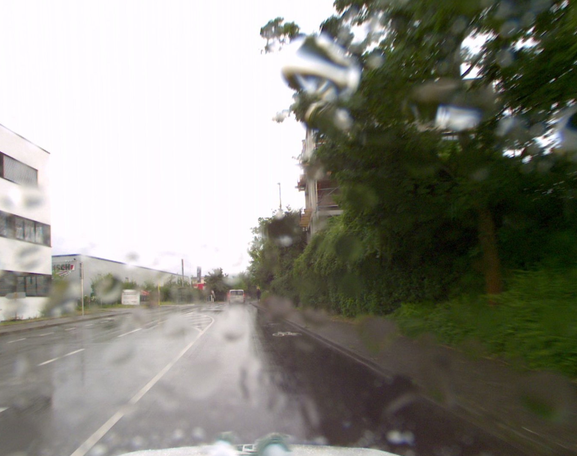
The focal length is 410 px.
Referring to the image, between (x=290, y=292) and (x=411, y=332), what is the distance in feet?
64.6

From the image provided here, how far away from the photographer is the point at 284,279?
31.9m

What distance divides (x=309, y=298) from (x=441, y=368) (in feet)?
49.9

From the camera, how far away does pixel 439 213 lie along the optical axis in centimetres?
992

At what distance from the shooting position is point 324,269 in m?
18.5

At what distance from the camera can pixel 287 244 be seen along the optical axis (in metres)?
33.2

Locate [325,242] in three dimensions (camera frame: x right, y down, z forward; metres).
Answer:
(1.59, 0.73, 18.88)

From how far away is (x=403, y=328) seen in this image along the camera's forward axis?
37.7ft

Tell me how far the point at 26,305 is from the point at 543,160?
2905 centimetres

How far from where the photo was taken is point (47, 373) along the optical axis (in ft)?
88.9

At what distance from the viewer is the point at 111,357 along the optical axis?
8.86m

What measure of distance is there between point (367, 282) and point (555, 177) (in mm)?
6680

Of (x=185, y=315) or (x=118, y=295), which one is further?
(x=118, y=295)

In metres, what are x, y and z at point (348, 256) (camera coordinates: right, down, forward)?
(2.05, 1.07, 14.84)

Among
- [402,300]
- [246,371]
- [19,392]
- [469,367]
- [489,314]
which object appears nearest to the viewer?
[469,367]

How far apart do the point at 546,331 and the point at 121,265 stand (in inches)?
2170

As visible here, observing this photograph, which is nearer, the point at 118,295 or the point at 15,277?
the point at 15,277

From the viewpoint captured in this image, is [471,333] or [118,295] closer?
[471,333]

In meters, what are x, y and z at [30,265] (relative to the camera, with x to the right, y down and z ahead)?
(-17.82, 2.51, 26.70)

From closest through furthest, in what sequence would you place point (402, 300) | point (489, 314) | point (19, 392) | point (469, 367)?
point (469, 367), point (489, 314), point (402, 300), point (19, 392)

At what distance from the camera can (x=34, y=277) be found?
27.4 meters

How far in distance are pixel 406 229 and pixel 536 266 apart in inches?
140

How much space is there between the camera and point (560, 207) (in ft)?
30.0
